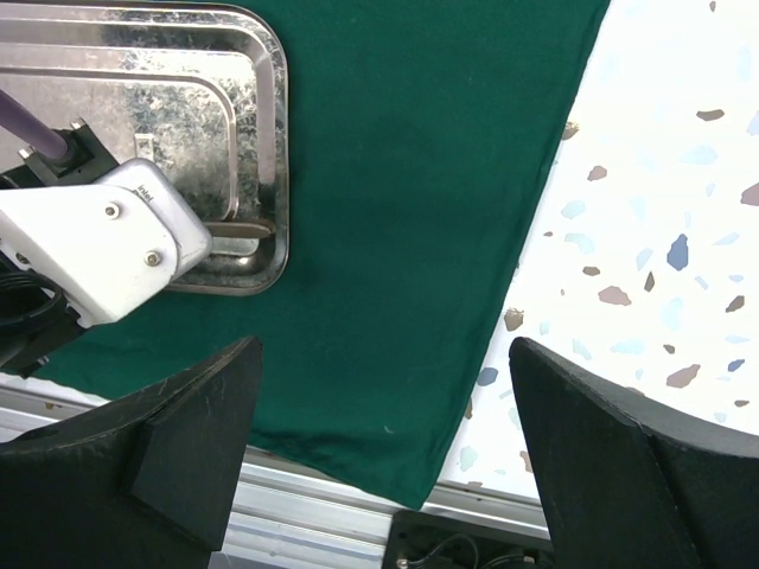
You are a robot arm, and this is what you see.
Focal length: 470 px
The cloth at (431, 106) is positioned to the gripper's right.
Ignoring sideways offset, the tray at (178, 85) is ahead of the fingertips along the gripper's pointing direction by 18.5cm.
Lining my fingers up with the tray at (178, 85) takes a sideways move of 12.3cm left.
